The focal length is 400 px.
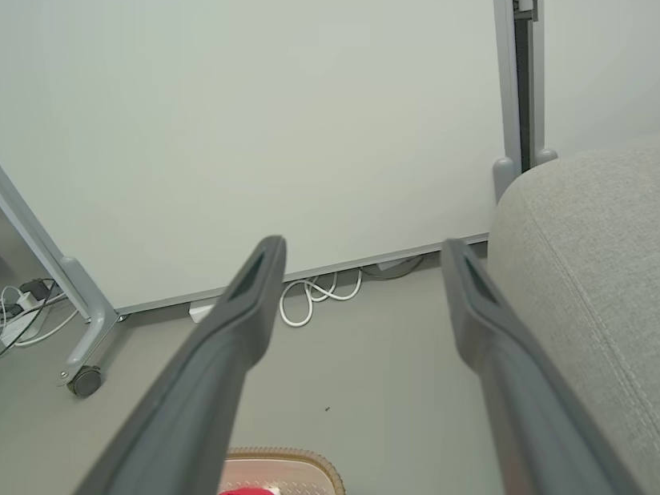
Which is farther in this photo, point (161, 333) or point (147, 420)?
point (161, 333)

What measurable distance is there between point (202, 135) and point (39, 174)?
349mm

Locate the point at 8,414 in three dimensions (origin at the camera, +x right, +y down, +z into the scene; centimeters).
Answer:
(-70.5, 36.6, 90.3)

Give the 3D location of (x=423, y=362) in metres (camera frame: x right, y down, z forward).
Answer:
(0.163, 0.202, 0.681)

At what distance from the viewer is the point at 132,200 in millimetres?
811

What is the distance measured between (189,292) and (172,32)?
21.74 inches

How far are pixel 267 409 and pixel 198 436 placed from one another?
693 millimetres

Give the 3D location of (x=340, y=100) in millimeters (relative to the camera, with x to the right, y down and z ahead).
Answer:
(16, -255, 667)

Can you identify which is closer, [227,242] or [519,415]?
[519,415]

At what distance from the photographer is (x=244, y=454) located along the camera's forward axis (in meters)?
0.467

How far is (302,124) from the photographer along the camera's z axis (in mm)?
697

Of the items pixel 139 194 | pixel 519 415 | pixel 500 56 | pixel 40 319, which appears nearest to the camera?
pixel 519 415

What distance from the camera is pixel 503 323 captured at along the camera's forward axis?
2.86 inches

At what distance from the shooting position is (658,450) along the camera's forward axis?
7.31 inches

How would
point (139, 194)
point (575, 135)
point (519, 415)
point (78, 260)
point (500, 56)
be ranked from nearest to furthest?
point (519, 415) < point (500, 56) < point (575, 135) < point (139, 194) < point (78, 260)

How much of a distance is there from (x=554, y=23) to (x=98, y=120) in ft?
2.613

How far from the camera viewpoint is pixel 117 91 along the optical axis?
0.691m

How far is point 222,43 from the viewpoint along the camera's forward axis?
633mm

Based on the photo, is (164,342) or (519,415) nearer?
(519,415)

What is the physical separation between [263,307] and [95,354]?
1.035 m

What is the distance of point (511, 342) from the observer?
0.226ft

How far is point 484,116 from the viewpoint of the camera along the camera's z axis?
0.659 metres

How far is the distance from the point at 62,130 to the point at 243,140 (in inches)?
13.14
